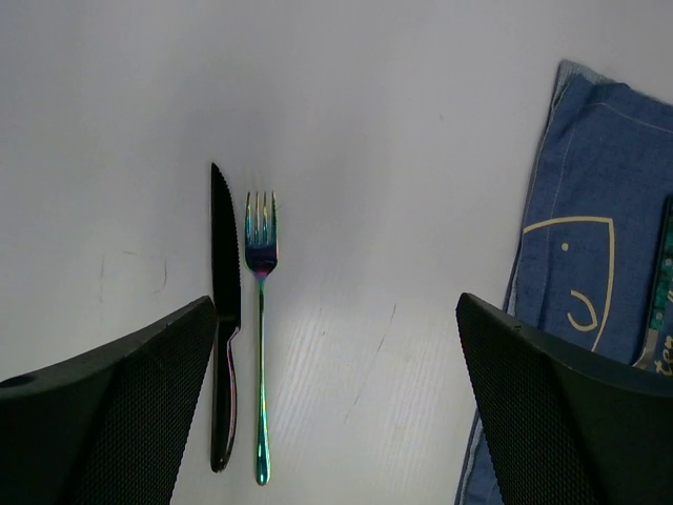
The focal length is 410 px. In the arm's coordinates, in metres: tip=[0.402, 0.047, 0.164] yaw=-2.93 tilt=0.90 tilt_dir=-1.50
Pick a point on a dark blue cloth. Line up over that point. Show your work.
Dark blue cloth: at (602, 184)
Where the gripper would land: (303, 281)
Offset right in the image: about 0.245 m
Offset up in the image: about 0.075 m
Image right, in the arm's axes = (cos(yaw), sin(yaw)) = (cos(-2.93), sin(-2.93)) = (-0.978, -0.210)
Image up, in the arm's axes = (-sin(yaw), cos(yaw)) = (0.210, -0.978)
Move = offset right * image right + offset up * image up = 0.245 * (-0.978, -0.210) + 0.075 * (0.210, -0.978) = (-0.224, -0.125) m
Goal = tip + move = (0.402, 0.047) + (-0.224, -0.125) = (0.178, -0.078) m
Length of the move = sqrt((-0.224)^2 + (-0.125)^2) = 0.257 m
Lined up before moving (within 0.02 m)? 0.257 >= 0.02, so no
